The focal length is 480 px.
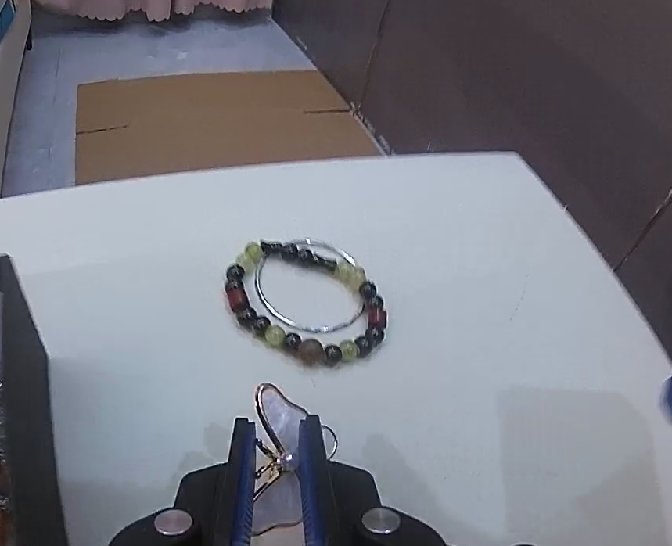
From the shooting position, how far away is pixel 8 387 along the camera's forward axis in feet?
0.316

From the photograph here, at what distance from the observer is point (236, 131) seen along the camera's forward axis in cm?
105.3

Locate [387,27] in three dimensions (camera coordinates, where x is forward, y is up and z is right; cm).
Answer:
(101.0, 56.8, 13.3)

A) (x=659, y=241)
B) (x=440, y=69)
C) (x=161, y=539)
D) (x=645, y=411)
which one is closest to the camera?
(x=161, y=539)

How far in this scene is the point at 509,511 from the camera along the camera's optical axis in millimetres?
166

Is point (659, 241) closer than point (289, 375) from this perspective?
No

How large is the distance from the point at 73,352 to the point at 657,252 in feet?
2.203

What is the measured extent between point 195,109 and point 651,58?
3.186 ft

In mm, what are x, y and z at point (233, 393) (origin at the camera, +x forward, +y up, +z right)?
(173, -45, -38)

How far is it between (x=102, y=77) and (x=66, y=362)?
1236 mm

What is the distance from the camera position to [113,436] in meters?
0.149

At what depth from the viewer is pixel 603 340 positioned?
0.238m

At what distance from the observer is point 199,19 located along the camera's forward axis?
1.484m

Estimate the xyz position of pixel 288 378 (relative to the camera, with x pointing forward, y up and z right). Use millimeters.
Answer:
(183, -41, -18)

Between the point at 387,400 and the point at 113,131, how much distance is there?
3.316 ft

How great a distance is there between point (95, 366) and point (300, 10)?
1.481 metres

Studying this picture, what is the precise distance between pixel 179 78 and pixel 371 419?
1227 millimetres

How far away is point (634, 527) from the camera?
16.9 centimetres

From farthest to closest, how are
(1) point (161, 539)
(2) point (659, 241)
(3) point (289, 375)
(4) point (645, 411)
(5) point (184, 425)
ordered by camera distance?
(2) point (659, 241), (4) point (645, 411), (3) point (289, 375), (5) point (184, 425), (1) point (161, 539)

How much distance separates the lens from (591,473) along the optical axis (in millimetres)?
184

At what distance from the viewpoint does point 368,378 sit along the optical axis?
19.2 centimetres

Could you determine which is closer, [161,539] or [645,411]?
[161,539]
